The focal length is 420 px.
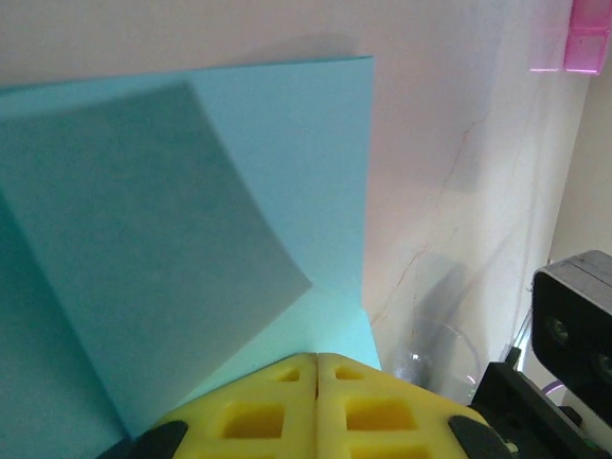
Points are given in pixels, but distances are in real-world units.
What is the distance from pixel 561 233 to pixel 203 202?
64.2cm

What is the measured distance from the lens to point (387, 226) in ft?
0.38

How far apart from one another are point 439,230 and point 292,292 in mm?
87

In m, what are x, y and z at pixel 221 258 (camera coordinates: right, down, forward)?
(-0.014, 0.005, 0.069)

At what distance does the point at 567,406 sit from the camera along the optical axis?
169 millimetres

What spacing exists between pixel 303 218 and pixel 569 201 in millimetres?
599

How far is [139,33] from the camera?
0.05 m

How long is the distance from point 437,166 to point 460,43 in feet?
0.13

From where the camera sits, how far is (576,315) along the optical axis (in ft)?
0.43

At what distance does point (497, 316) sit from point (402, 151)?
25.1 cm

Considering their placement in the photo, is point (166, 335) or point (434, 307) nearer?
point (166, 335)

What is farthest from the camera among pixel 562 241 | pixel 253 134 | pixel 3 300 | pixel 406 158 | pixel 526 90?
pixel 562 241

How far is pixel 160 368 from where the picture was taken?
64mm

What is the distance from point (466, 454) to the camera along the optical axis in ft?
0.18

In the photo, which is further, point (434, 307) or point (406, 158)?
point (434, 307)

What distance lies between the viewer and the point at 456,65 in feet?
0.43

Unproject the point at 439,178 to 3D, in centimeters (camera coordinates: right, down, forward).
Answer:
(4.6, -1.7, 14.2)

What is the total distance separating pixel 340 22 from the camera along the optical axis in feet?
0.26

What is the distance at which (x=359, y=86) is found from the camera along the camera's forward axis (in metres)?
0.09

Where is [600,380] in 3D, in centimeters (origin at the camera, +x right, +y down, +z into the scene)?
(9.4, 4.8, 13.1)

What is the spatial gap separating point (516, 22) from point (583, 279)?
11.1 cm

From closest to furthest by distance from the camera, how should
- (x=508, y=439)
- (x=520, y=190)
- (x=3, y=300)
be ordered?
(x=3, y=300), (x=508, y=439), (x=520, y=190)

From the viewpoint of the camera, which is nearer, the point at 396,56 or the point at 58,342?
the point at 58,342
